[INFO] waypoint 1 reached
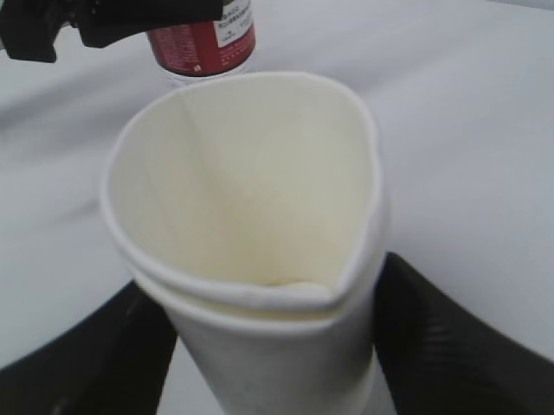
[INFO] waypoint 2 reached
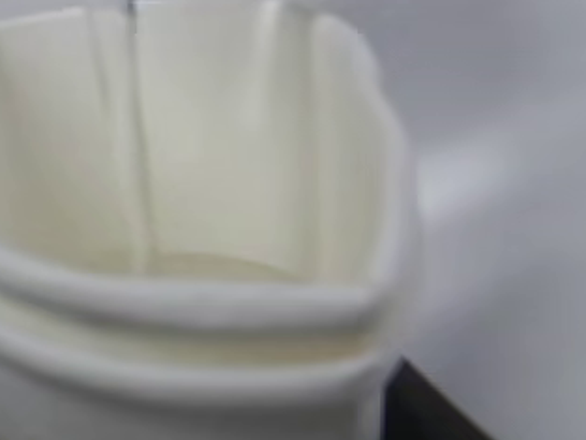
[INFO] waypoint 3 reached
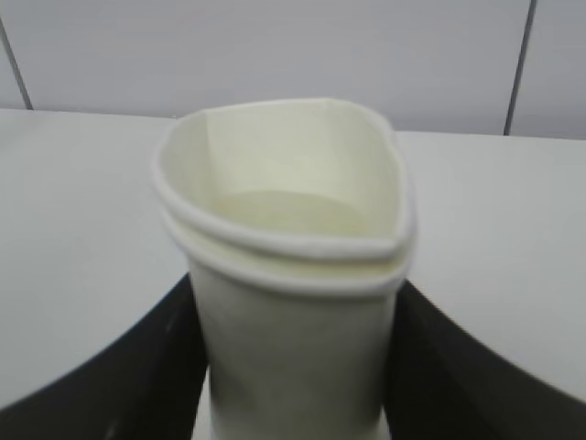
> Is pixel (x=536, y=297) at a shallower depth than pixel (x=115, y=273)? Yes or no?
yes
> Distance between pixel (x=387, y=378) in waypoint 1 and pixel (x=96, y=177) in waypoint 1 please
I get 25.6 cm.
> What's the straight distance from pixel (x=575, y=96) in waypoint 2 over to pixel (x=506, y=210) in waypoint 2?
About 5.9 cm apart.
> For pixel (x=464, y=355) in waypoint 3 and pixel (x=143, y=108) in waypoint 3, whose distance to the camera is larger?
Pixel (x=143, y=108) in waypoint 3 sits farther back.
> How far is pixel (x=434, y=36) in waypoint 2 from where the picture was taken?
Roughly 33.6 cm.
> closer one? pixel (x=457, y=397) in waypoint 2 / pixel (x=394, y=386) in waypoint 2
Pixel (x=394, y=386) in waypoint 2 is nearer.
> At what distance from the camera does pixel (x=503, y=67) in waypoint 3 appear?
The camera is 29.8 cm from pixel (x=503, y=67) in waypoint 3.
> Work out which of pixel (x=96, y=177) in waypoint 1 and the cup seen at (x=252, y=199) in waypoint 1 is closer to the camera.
Should be the cup seen at (x=252, y=199) in waypoint 1.
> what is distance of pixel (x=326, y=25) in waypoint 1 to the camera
About 45.2 cm.
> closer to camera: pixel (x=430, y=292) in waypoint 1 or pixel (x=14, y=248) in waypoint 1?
Closer: pixel (x=430, y=292) in waypoint 1
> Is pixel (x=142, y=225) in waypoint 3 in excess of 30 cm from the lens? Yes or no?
no
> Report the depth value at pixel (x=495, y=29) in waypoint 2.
Roughly 33.7 cm.
